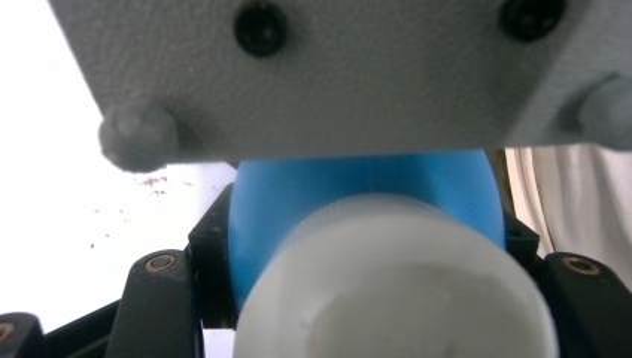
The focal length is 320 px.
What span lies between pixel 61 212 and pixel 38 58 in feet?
0.434

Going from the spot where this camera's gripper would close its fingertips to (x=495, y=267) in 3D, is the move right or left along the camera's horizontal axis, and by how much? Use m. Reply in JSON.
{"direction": "right", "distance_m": 0.024}

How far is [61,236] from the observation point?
11.23 inches

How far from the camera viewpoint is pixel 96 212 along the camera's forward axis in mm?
284

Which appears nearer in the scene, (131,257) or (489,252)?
(489,252)

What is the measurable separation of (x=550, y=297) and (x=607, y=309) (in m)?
0.010

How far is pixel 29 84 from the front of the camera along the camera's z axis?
274 mm

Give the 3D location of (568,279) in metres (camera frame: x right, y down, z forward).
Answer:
(0.062, 0.025, 0.079)

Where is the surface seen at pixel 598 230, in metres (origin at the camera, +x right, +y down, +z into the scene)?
(0.253, 0.046, 0.288)

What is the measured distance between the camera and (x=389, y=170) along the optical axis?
0.085 meters

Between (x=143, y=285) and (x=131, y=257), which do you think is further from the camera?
(x=131, y=257)

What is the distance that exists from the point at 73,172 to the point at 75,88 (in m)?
0.072

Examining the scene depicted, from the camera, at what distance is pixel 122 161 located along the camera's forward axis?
0.156 feet

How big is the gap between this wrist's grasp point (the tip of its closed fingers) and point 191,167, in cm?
20.7

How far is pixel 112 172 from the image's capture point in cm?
28.1

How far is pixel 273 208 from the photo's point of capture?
87mm

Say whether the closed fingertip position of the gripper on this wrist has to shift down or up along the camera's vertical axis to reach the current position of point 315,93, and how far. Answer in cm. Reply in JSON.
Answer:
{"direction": "up", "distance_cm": 2.1}

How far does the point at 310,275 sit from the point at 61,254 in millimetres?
323

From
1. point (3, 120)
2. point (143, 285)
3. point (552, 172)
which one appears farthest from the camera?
point (552, 172)

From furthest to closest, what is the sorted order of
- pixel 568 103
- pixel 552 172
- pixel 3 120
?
pixel 552 172, pixel 3 120, pixel 568 103

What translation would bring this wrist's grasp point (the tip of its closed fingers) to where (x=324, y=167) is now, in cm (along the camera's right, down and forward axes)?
(-0.8, -1.0, -2.8)

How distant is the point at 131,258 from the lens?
0.288 m

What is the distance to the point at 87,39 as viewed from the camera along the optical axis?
44mm

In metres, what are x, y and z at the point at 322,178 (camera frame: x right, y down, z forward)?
(0.002, 0.000, 0.085)

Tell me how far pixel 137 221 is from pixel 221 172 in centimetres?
8.7

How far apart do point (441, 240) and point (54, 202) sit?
337 millimetres
